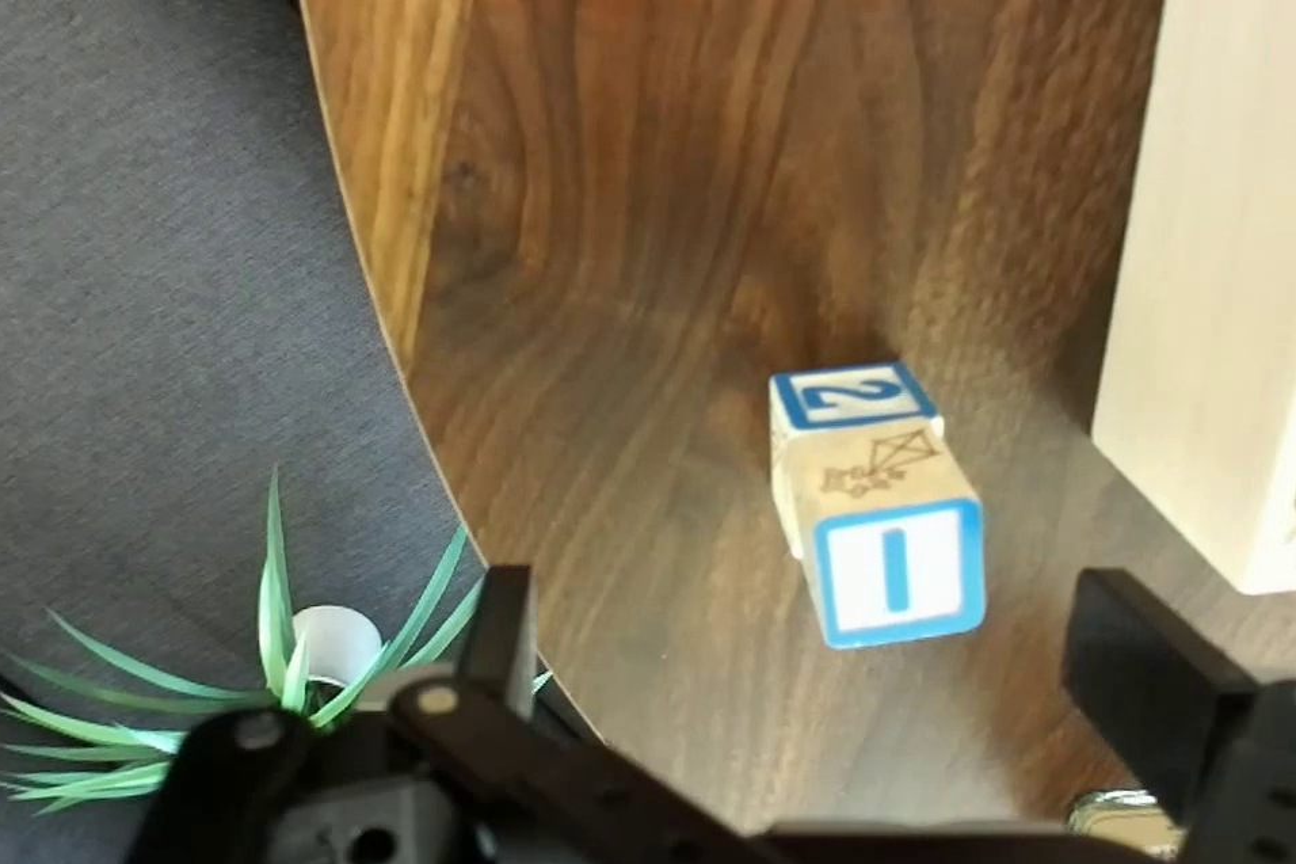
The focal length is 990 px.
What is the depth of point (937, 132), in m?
0.20
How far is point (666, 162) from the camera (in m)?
0.20
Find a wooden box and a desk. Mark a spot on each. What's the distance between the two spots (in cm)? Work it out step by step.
Wooden box: at (1241, 299), depth ≈ 17.3 cm
Desk: at (644, 446), depth ≈ 23.1 cm
Gap across the image ≈ 10.4 cm
Depth gap = 23.1 − 17.3 = 5.8 cm
Straight-line distance = √(gap across the image² + depth gap²) = √(10.4² + 5.8²) = 11.9 cm
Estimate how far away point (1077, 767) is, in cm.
28.8
